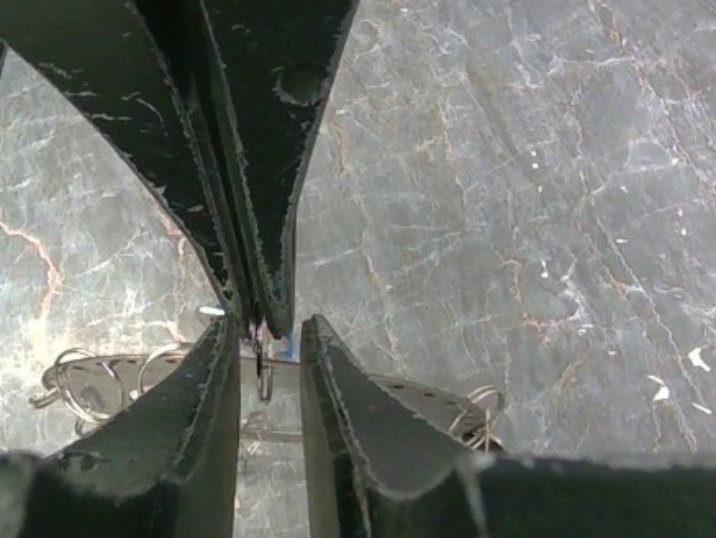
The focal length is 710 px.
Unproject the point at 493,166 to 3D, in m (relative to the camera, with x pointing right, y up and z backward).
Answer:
(0.069, 0.053, -0.373)

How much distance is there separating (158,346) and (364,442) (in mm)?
256

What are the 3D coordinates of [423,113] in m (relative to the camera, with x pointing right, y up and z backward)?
(0.034, 0.083, -0.384)

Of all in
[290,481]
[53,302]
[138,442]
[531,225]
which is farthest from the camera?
[531,225]

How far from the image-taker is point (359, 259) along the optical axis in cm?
34.7

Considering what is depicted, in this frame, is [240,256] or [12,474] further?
[240,256]

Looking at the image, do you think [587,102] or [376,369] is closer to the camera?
[376,369]

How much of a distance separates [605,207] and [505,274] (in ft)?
0.215

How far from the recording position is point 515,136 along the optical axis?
38.2 centimetres

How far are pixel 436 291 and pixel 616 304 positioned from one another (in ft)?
0.276

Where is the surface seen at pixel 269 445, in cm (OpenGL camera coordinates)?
(-3.9, -7.6, -30.8)

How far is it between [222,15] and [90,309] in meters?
0.273

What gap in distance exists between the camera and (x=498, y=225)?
1.182ft

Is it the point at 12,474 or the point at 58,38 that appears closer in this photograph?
the point at 12,474

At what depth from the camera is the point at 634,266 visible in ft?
1.170

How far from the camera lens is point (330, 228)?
35.2 cm

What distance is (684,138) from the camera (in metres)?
0.389

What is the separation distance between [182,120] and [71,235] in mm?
264

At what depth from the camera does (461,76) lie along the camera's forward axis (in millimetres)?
395

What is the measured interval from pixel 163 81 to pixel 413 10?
34.6 cm

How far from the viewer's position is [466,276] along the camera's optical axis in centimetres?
34.7

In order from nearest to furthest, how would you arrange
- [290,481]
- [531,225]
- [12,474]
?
[12,474], [290,481], [531,225]

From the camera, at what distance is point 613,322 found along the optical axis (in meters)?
0.344
